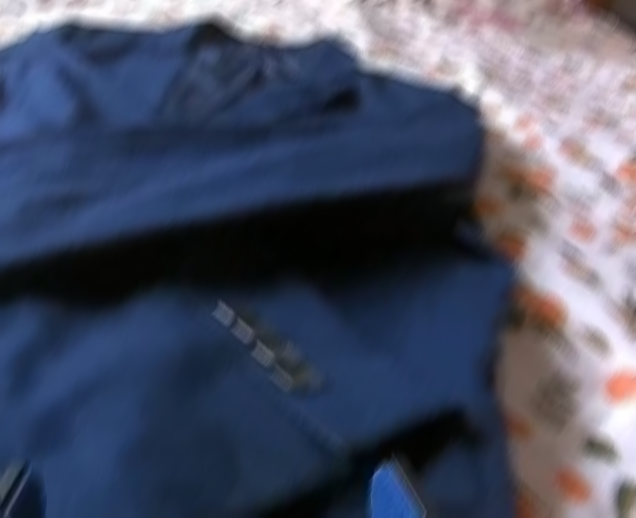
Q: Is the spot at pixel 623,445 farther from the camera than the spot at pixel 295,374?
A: yes
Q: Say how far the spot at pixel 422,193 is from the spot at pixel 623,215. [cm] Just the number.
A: 22.0
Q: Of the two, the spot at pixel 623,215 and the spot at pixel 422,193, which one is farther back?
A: spot at pixel 623,215
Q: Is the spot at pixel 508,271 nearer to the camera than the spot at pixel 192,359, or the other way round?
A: spot at pixel 192,359
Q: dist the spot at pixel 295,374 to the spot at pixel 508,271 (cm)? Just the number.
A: 14.9
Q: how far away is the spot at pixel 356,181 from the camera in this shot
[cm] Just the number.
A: 30.3
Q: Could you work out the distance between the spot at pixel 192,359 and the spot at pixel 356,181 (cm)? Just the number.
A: 14.3
